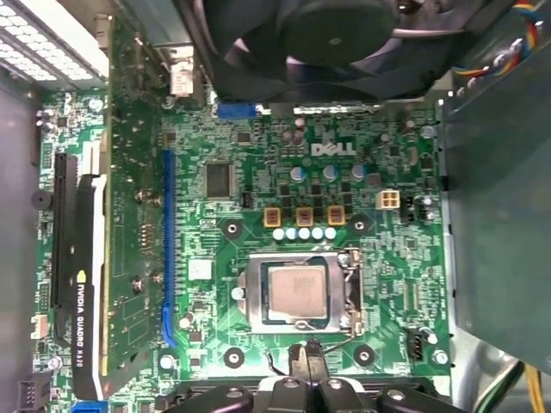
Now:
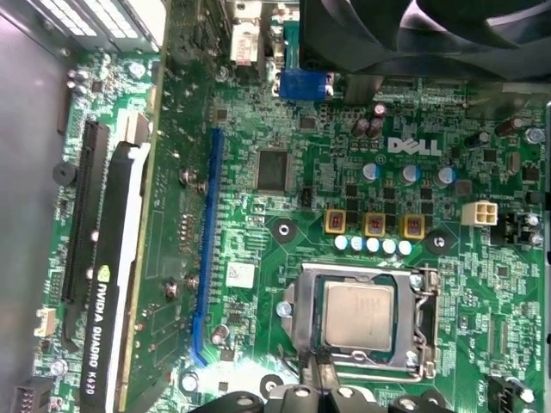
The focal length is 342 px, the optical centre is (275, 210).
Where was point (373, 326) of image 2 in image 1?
[310, 299]
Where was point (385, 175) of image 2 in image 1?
[311, 175]
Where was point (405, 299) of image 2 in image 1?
[334, 275]
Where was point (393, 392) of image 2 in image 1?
[333, 350]
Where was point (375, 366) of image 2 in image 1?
[315, 331]
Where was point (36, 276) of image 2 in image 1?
[27, 290]
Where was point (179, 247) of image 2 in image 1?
[141, 251]
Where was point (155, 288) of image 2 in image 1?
[122, 284]
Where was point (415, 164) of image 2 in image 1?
[334, 164]
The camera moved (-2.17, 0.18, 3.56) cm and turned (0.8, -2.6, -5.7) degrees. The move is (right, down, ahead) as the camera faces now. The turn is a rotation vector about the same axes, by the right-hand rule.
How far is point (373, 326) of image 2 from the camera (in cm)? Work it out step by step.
Same point in image 1: (310, 299)
Lens distortion: small
With the camera's turn undone = (310, 299) rotated by (-0.8, 2.6, 5.7) degrees = (317, 308)
Parallax in x = 317 - 373 = -56 px
Pixels from centre = 317 - 275 = 42 px
Depth = (focal length * move right - pixels from centre * move ahead) / parallax = (342 * (-2.17) - 42 * 3.56) / (-56) = (-742.14 - 149.52) / (-56) = -891.66 / (-56) = 15.9 cm
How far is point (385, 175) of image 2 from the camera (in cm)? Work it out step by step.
Same point in image 1: (311, 175)
Lens distortion: small
With the camera's turn undone = (311, 175) rotated by (-0.8, 2.6, 5.7) degrees = (330, 184)
Parallax in x = 330 - 385 = -55 px
Pixels from centre = 330 - 275 = 55 px
Depth = (focal length * move right - pixels from centre * move ahead) / parallax = (342 * (-2.17) - 55 * 3.56) / (-55) = (-742.14 - 195.8) / (-55) = -937.94 / (-55) = 17.1 cm
